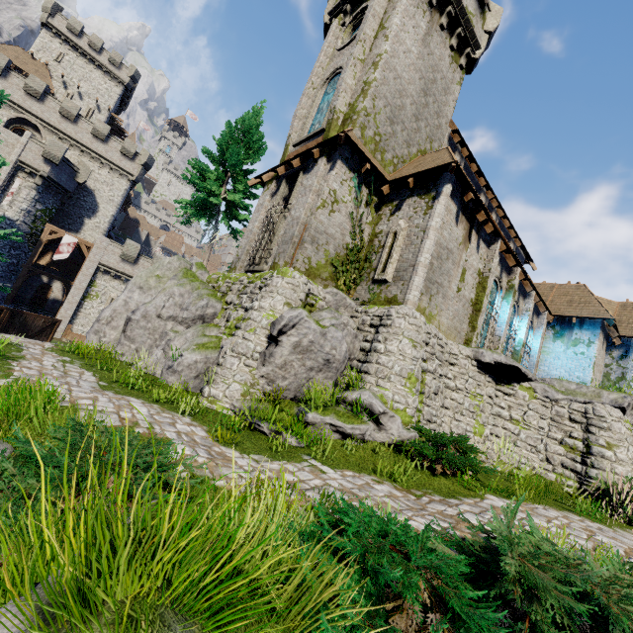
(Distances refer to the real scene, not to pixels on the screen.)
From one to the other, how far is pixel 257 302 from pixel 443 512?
7.66 m

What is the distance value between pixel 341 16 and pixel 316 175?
40.1 ft

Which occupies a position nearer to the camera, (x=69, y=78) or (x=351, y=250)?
(x=351, y=250)

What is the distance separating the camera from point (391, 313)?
1081 cm

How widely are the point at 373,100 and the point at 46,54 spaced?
176ft

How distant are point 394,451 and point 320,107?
16.2 metres

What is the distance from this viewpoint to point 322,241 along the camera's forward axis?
1245 centimetres

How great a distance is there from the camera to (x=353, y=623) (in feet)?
8.01

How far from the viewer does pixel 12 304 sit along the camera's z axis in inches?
1265

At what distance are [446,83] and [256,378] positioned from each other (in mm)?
18584

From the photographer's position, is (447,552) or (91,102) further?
(91,102)

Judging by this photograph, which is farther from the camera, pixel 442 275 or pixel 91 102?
pixel 91 102

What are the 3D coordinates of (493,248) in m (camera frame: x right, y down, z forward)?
(8.34, -3.20, 14.95)

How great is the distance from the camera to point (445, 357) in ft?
40.2

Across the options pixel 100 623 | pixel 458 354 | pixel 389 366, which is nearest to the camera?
pixel 100 623

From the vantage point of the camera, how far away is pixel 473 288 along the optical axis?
47.5 ft

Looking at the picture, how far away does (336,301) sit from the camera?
40.3 feet

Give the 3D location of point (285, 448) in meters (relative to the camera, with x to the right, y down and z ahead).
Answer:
(-0.71, 3.00, 7.19)

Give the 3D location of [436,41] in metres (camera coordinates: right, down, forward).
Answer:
(6.15, -14.10, 16.20)

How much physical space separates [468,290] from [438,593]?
13.2m

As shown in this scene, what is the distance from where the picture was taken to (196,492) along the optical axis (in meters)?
4.20

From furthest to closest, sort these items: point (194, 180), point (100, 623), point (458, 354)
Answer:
point (194, 180), point (458, 354), point (100, 623)

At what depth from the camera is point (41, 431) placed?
438 cm
